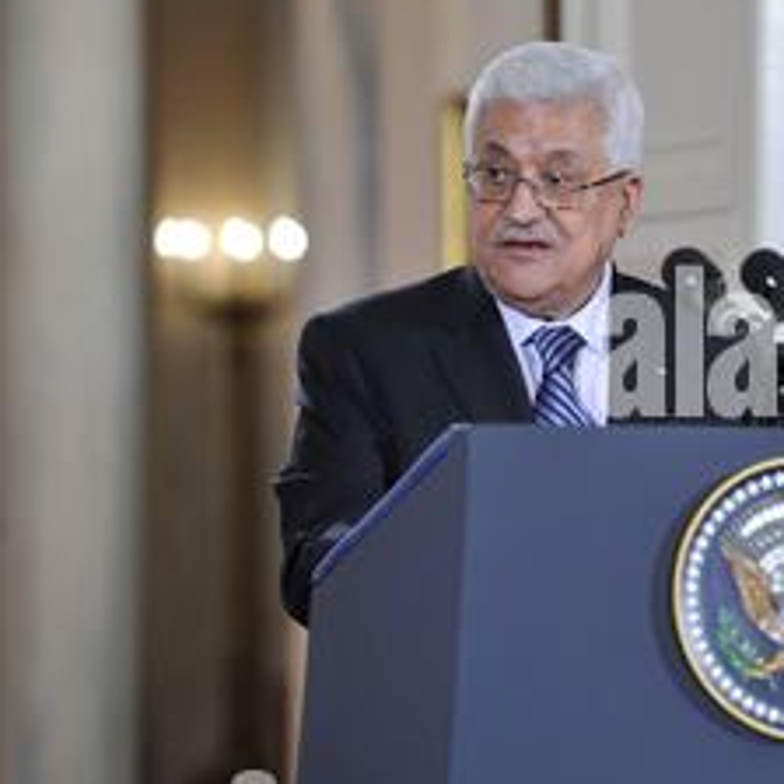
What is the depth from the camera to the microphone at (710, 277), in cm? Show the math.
Edges: (661, 262), (726, 288)
Physical size across the line of sight ≈ 7.0 cm
Apparent size = √((726 − 661)² + (288 − 262)²) = 70 px
Focal length ≈ 5570 px
Distance from the camera = focal length × physical size ÷ apparent size = 5570 × 7.0 ÷ 70 = 557.0 cm
